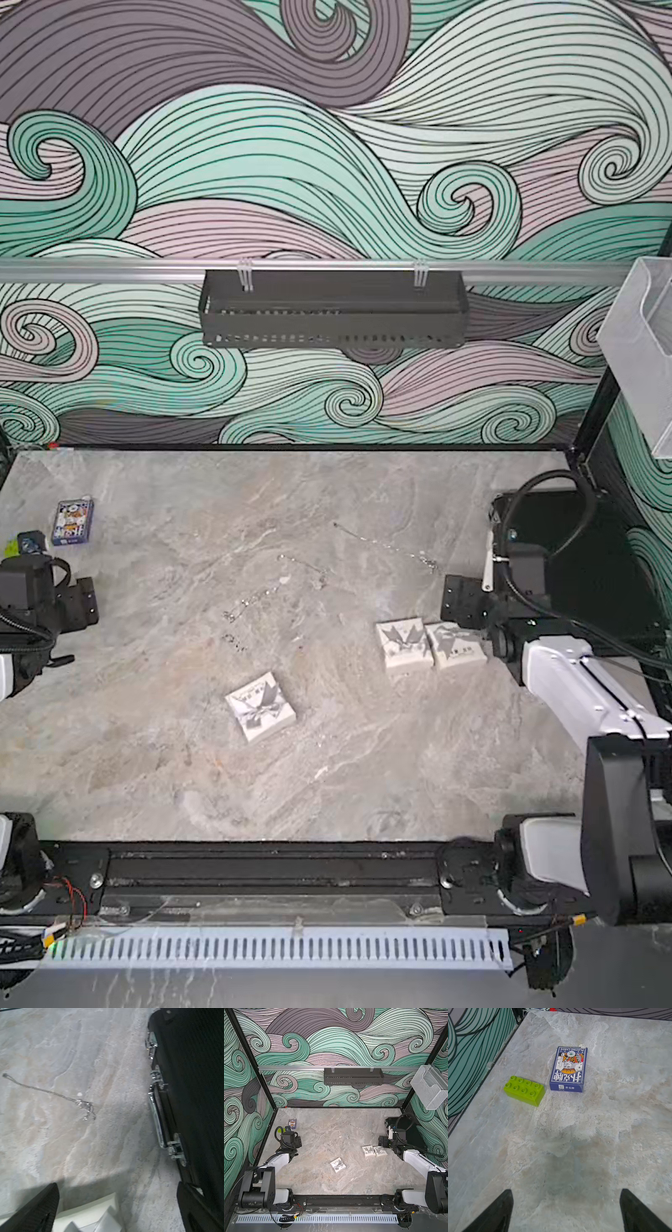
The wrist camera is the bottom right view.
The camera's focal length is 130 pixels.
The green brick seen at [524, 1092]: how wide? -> Close to 3.8 cm.
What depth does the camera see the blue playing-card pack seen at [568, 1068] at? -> The camera is 23.7 cm from the blue playing-card pack seen at [568, 1068].
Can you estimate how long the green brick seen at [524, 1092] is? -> Roughly 7.2 cm.
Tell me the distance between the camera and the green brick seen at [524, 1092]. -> I'd estimate 21.9 cm.
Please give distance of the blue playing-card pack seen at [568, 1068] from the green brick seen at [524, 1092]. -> Roughly 9.1 cm.
